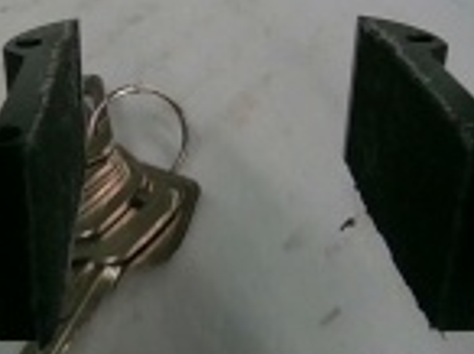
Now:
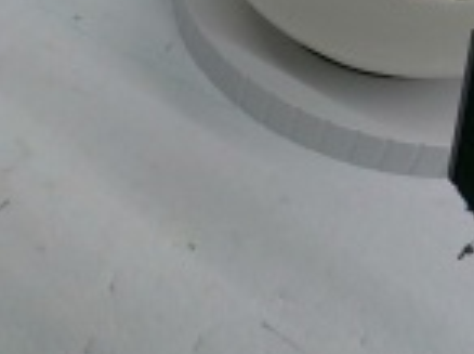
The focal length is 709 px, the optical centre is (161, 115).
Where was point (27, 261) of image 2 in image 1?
out of view
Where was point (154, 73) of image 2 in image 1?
out of view
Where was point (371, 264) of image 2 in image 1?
out of view
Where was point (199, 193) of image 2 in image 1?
out of view
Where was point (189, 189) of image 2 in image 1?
out of view
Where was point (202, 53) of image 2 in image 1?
out of view
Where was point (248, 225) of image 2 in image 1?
out of view
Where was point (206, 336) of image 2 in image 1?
out of view
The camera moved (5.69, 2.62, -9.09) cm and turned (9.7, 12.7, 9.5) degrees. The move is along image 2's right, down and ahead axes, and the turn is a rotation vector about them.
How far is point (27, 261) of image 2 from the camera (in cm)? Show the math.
Match in image 1: out of view, so can't triangulate
Depth by eye ≈ 20.0 cm
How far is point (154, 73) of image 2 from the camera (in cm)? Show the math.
Match in image 1: out of view, so can't triangulate
Depth by eye ≈ 25.3 cm
